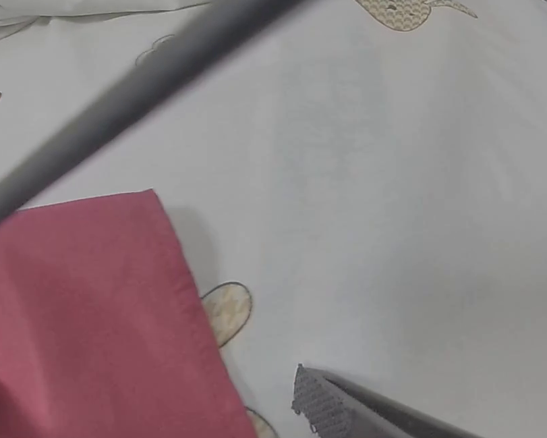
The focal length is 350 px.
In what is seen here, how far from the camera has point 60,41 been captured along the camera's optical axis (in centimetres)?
21.3

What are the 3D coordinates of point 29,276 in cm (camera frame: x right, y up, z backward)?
(-7.7, -2.0, -9.3)

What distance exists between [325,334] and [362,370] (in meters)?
0.015

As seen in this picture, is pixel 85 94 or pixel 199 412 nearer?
pixel 199 412

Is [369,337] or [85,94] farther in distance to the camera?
[85,94]

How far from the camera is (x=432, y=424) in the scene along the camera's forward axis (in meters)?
0.066

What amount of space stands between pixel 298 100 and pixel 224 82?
1.56 inches

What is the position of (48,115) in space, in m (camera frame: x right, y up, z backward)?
(-0.121, 0.059, -0.162)

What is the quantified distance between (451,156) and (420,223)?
3.8 centimetres

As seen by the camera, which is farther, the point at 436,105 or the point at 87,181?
the point at 436,105

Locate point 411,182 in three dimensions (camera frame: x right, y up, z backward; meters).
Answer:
(0.052, 0.013, -0.135)

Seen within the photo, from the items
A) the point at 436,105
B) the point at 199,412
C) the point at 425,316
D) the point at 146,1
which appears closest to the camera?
the point at 199,412

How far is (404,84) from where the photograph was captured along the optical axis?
0.170 m

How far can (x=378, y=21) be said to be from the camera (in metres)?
0.208

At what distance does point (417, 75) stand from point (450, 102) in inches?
0.92

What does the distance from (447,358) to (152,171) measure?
0.402ft

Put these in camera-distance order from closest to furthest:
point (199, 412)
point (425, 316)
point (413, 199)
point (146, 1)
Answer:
1. point (199, 412)
2. point (425, 316)
3. point (413, 199)
4. point (146, 1)

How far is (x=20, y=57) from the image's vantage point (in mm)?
206

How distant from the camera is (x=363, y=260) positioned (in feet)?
0.382

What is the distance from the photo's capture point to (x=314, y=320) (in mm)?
105

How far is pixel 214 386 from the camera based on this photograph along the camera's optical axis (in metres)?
0.089

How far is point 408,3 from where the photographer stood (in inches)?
8.75
